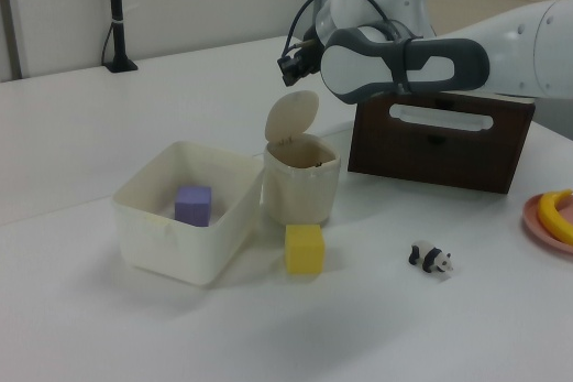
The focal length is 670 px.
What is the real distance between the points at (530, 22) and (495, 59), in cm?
5.3
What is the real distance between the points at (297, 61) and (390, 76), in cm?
29.7
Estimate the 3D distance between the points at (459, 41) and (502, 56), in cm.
5.2
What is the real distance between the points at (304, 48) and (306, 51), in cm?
0.7
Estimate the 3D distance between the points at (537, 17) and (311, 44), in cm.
41.0
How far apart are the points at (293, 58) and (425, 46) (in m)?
0.350
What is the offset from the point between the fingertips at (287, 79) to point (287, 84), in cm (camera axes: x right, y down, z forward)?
0.0, 0.9, -0.8
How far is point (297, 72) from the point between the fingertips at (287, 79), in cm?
6.2
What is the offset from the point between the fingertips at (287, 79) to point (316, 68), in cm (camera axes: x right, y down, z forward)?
5.0, -0.8, -6.2
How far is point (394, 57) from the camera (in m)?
0.824
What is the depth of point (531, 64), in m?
0.733
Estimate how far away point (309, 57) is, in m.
1.077
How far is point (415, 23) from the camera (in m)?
0.914
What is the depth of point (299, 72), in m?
1.142
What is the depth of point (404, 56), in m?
0.814
